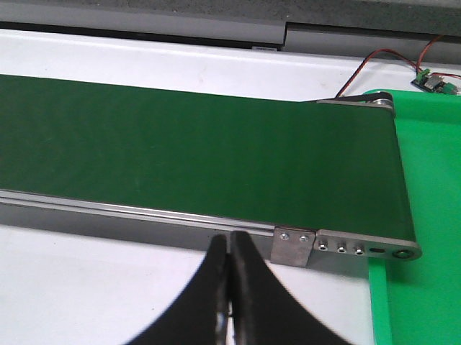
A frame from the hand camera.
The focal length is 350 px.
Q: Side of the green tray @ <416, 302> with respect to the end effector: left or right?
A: right
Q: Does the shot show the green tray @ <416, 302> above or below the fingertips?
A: below
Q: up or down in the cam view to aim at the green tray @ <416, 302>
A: down
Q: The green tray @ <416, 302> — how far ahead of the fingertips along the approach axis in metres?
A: 0.150
